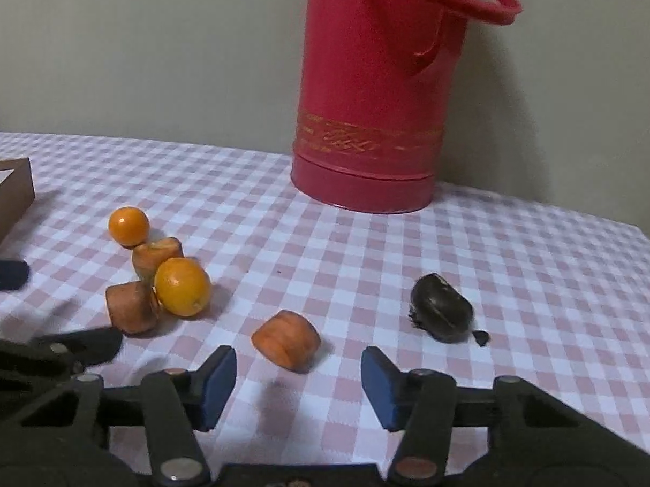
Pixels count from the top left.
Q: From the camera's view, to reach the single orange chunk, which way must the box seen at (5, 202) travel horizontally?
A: right
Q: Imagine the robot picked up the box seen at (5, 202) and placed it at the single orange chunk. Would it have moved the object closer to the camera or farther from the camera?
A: closer
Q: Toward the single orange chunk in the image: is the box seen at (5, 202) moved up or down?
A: down
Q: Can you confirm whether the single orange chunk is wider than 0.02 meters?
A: yes
